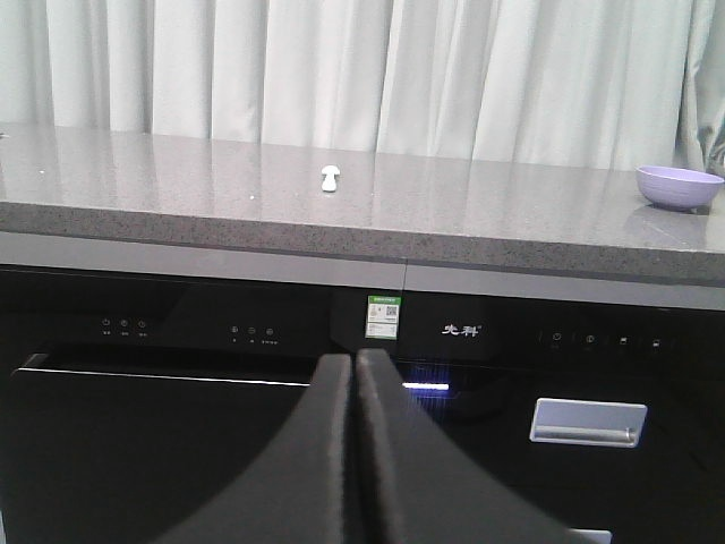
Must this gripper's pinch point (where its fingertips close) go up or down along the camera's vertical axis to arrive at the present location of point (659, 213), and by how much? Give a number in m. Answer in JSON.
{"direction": "up", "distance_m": 0.087}

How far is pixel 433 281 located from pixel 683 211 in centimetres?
49.4

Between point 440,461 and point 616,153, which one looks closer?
point 440,461

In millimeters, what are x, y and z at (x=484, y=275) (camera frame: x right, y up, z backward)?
(182, -37, -760)

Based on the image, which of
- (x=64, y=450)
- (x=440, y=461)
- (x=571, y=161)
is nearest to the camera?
(x=440, y=461)

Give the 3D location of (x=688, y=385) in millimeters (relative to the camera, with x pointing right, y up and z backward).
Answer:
(467, -189, -785)

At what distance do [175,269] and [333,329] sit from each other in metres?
0.230

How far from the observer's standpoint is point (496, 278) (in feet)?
2.496

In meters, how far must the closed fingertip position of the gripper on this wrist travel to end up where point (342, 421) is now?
0.030

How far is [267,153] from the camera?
3.909 feet

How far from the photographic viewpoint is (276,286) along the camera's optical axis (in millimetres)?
769

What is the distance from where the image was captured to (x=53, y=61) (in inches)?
51.05

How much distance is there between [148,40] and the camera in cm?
128.7

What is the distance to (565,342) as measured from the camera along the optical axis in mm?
764

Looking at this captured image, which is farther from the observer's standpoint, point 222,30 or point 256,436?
point 222,30

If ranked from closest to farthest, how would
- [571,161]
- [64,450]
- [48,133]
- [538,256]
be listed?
[538,256] < [64,450] < [48,133] < [571,161]

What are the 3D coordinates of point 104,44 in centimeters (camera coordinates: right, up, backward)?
(-55.9, 46.7, -130.5)

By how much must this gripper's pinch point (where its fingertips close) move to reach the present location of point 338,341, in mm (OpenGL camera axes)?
(-16, -102, -677)

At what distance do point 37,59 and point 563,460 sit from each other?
1364mm

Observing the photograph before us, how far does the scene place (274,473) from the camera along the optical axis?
0.075 meters

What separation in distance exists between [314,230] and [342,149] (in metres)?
0.640

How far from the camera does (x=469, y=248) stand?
738 mm

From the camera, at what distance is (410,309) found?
2.571 feet

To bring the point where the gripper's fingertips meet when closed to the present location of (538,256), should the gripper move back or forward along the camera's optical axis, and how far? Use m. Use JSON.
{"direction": "forward", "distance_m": 0.621}

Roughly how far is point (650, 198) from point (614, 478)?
459 millimetres

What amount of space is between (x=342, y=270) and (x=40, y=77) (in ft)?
3.320

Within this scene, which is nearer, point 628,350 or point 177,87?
point 628,350
